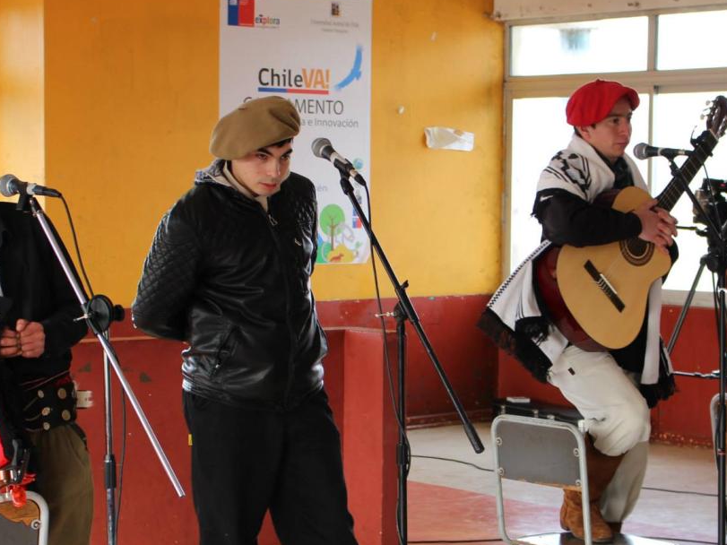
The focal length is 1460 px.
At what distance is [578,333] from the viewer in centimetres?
440

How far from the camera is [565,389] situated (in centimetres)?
449

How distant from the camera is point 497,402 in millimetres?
9578

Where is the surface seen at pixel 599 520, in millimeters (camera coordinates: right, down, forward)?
(709, 745, 4343)

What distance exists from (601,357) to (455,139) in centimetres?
520

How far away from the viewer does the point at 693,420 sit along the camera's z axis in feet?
28.3

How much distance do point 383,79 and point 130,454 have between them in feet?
14.2

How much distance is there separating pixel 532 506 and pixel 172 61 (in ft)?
10.6

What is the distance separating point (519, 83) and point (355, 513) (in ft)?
14.6

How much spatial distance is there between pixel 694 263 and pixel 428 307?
1732 mm

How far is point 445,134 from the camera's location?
30.9 feet

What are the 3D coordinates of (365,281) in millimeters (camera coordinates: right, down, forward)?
(12, 54, 9138)

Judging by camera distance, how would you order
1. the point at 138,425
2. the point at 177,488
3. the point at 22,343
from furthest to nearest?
1. the point at 138,425
2. the point at 22,343
3. the point at 177,488

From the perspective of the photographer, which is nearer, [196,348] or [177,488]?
[177,488]

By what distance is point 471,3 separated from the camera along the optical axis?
31.2 feet

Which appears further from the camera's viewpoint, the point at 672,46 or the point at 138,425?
the point at 672,46

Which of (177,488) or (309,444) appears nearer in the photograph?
(177,488)

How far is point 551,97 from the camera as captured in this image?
9.42 meters

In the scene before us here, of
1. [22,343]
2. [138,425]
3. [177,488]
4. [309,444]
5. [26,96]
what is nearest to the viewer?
[177,488]

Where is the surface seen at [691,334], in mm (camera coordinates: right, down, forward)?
(1936, 367, 8546)

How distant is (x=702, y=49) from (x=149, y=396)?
4.58 metres

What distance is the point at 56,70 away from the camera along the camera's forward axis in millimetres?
7865

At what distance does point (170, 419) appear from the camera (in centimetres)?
548
